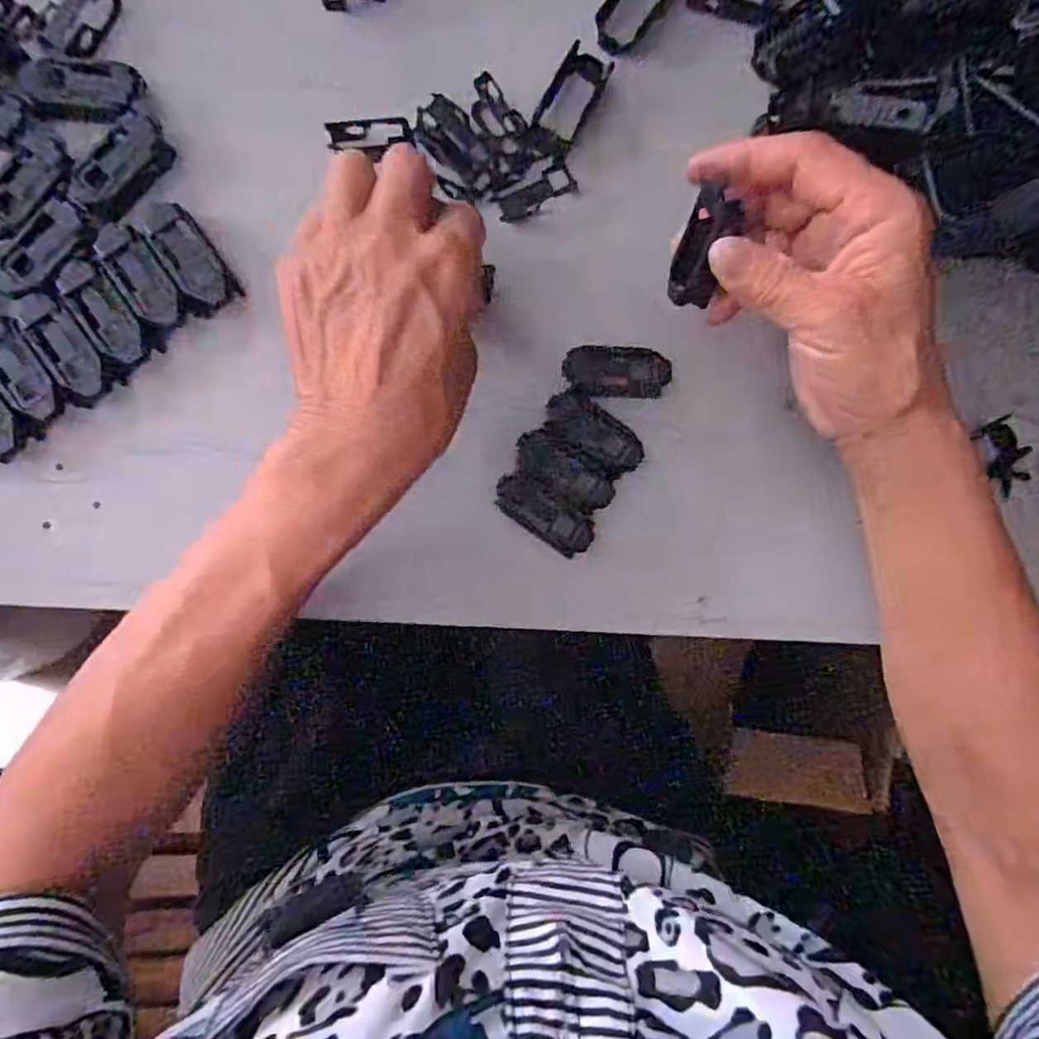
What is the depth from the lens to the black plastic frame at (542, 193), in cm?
31.0
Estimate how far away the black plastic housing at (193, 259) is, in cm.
29.0
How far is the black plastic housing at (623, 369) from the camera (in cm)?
31.1
